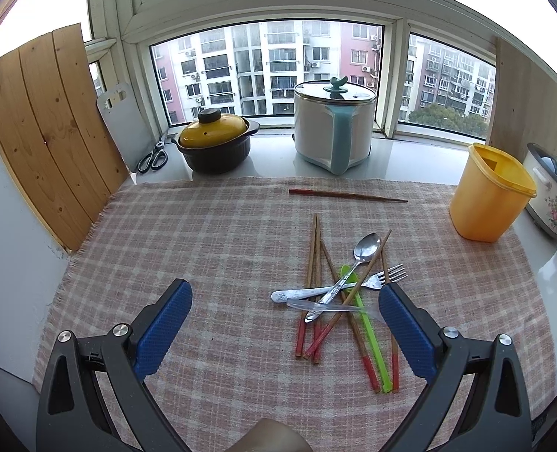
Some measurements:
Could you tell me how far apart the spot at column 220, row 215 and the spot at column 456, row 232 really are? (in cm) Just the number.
41.8

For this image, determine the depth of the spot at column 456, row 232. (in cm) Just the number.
31.7

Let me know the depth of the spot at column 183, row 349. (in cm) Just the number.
23.4

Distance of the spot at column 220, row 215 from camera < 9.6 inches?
No.

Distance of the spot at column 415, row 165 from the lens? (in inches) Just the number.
18.0

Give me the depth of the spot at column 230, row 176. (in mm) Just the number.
458

